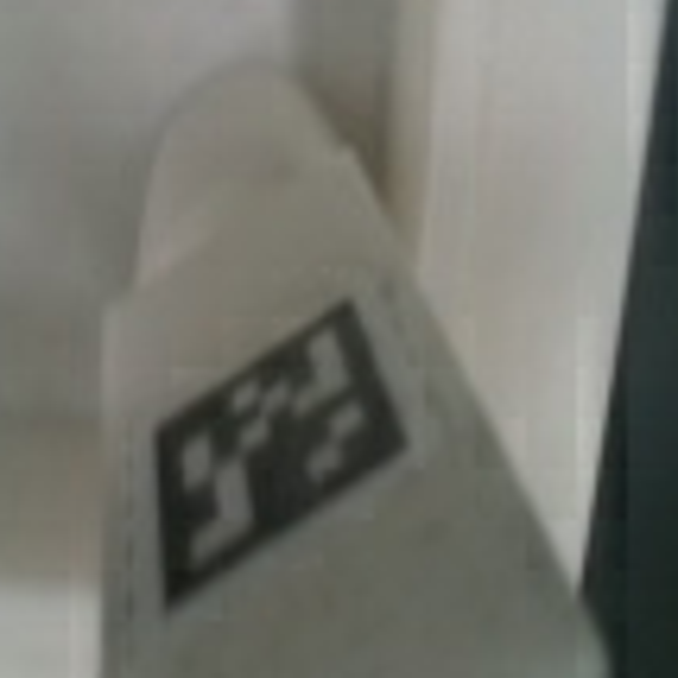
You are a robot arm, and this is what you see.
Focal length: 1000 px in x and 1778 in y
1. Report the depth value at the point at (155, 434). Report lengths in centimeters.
9.7cm
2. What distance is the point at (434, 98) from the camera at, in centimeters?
12.2cm
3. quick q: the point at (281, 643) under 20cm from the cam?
yes
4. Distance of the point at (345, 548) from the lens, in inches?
3.2in
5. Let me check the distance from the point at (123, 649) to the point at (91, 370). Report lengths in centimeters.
7.5cm
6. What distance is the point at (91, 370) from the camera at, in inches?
6.0in
